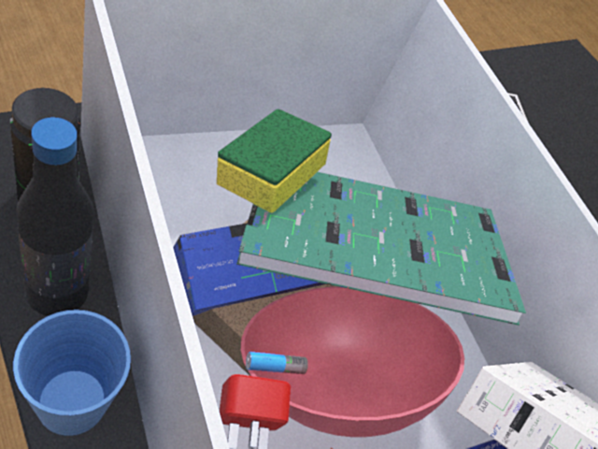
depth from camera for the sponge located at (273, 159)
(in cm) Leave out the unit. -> 54
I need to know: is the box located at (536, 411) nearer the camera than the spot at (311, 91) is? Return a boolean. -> True
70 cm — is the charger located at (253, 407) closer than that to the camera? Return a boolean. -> True
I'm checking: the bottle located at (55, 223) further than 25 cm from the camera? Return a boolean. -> True
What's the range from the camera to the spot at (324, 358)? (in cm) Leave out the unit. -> 59
